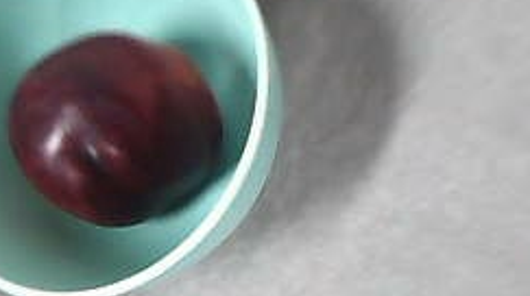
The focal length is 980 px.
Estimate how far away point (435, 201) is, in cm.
29.6
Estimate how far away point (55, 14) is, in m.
0.337
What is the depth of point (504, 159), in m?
0.290
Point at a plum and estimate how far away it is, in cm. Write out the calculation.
Position in the image: (116, 131)
Endpoints: (24, 174), (206, 83)
Span in pixels = √((206 - 24)² + (174 - 83)²) = 203 px
Real span ≈ 6.2 cm
Distance from the camera = focal length × real span / span in pixels = 980 × 6.2 / 203 = 29.9 cm
